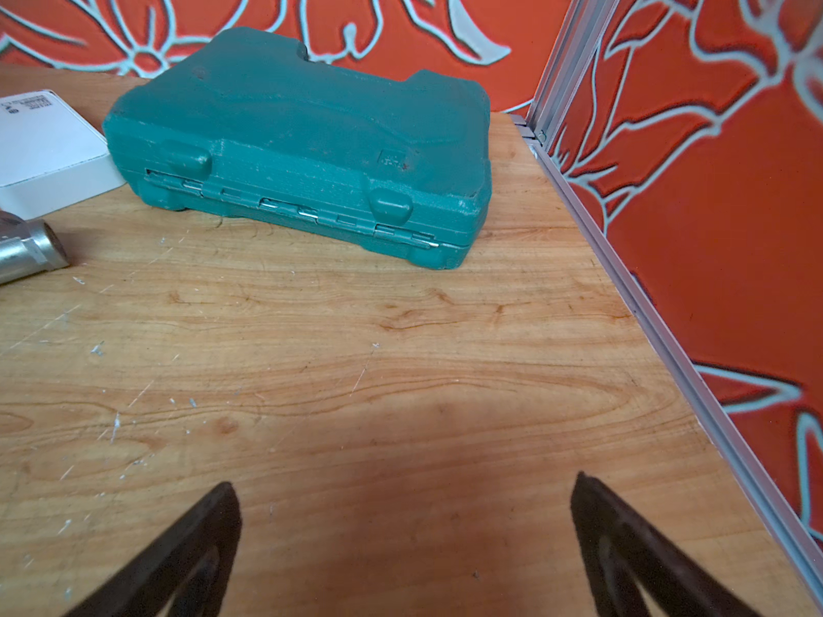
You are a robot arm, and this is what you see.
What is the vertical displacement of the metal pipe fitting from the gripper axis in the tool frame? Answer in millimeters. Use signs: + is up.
+31

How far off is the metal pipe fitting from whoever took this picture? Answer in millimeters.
177

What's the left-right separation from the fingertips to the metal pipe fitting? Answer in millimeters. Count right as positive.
-206

